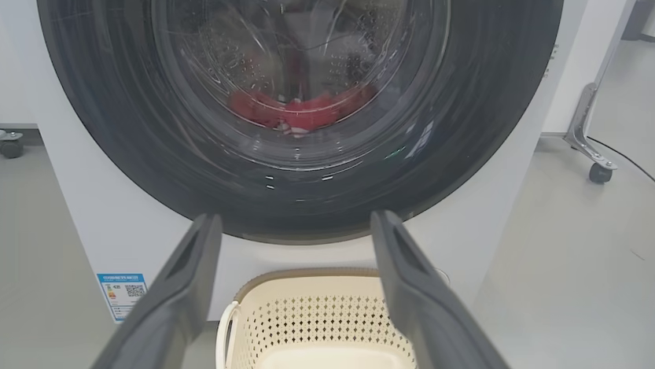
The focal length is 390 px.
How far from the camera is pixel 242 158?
1.394 ft

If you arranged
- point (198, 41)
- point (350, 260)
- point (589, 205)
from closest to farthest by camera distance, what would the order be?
point (198, 41) < point (350, 260) < point (589, 205)

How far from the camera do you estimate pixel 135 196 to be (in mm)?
426

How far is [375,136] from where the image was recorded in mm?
438

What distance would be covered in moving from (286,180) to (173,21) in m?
0.200

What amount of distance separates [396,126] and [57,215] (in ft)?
2.529

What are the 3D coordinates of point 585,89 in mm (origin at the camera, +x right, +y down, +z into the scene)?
(708, -261, 1100)

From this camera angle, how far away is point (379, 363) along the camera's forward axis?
56.6cm

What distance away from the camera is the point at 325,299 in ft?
1.776

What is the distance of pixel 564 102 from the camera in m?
1.118

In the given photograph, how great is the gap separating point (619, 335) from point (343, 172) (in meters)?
0.582

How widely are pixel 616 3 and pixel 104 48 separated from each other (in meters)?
1.152

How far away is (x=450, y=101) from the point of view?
0.396 metres

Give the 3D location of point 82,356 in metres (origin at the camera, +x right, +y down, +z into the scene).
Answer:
(-0.358, 0.254, 0.522)

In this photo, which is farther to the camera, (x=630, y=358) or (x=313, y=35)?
(x=630, y=358)

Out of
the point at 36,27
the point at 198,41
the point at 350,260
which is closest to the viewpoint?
the point at 36,27

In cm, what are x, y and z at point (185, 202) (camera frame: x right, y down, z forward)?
(-15.4, 2.1, 40.4)

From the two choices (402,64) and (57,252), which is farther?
(57,252)

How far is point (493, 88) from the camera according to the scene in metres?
0.382

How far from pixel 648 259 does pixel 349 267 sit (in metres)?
0.709

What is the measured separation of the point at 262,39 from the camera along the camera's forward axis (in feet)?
1.414

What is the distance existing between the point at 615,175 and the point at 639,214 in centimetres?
19.9

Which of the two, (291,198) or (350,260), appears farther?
(350,260)
